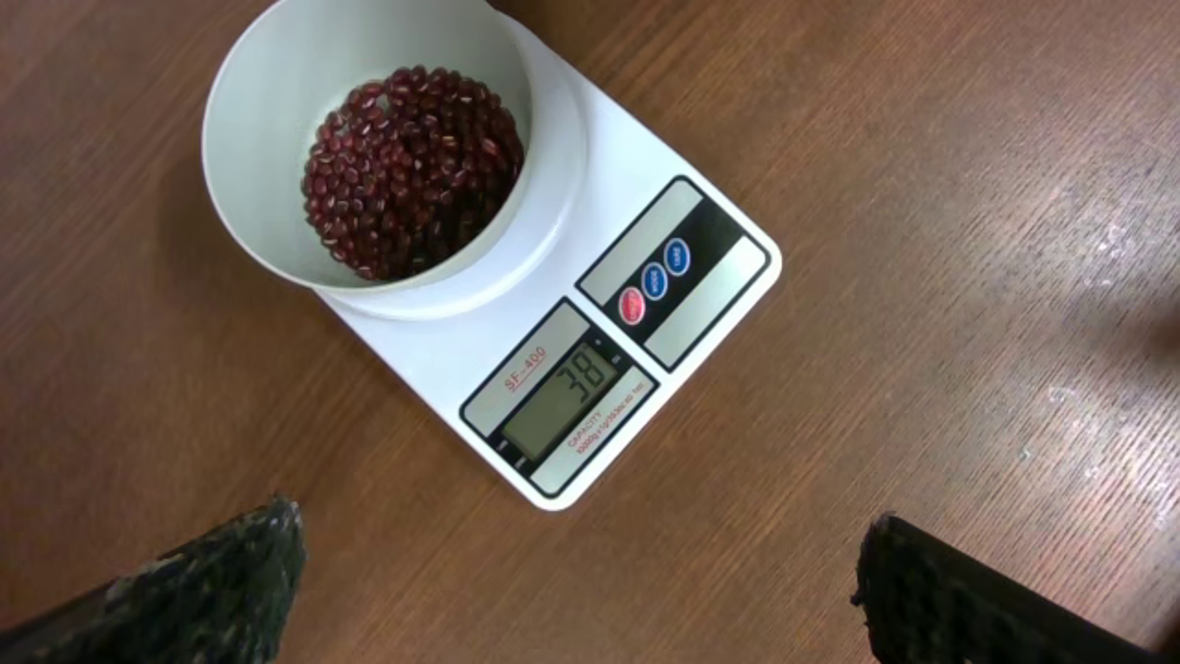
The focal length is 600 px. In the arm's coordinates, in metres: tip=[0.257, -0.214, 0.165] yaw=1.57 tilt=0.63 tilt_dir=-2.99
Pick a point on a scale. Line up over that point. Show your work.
Scale: pixel (546, 347)
Where the gripper would land: (629, 475)
Gap right in the image ≈ -0.034 m
Gap up in the image ≈ 0.053 m
Image right, in the arm's axes = (cos(yaw), sin(yaw)) = (cos(1.57), sin(1.57)) = (0.001, 1.000)
Image up, in the arm's axes = (-sin(yaw), cos(yaw)) = (-1.000, 0.001)
Move = gap right × image right + gap up × image up = -0.034 × (0.001, 1.000) + 0.053 × (-1.000, 0.001) = (-0.053, -0.034) m
New position = tip + move = (0.257, -0.214) + (-0.053, -0.034) = (0.204, -0.248) m
Length of the move = √((-0.053)² + (-0.034)²) = 0.063 m
Lined up already (within 0.02 m)? 0.063 ≥ 0.02, so no
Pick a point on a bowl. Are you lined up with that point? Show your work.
Bowl: pixel (321, 47)
Where the gripper would land: (629, 475)
Gap right in the image ≈ -0.117 m
Gap up in the image ≈ 0.165 m
Image right, in the arm's axes = (cos(yaw), sin(yaw)) = (cos(1.57), sin(1.57)) = (0.001, 1.000)
Image up, in the arm's axes = (-sin(yaw), cos(yaw)) = (-1.000, 0.001)
Move = gap right × image right + gap up × image up = -0.117 × (0.001, 1.000) + 0.165 × (-1.000, 0.001) = (-0.165, -0.117) m
New position = tip + move = (0.257, -0.214) + (-0.165, -0.117) = (0.092, -0.331) m
Length of the move = √((-0.165)² + (-0.117)²) = 0.202 m
Lined up (within 0.02 m)? 0.202 ≥ 0.02, so no
